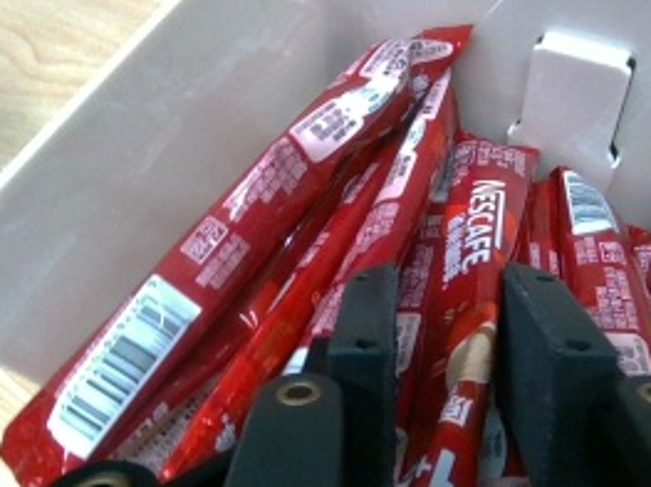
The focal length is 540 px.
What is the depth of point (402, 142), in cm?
13.4
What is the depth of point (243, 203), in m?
0.114
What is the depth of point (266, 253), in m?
0.119
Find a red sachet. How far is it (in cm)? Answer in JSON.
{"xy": [102, 384], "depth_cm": 9.7}
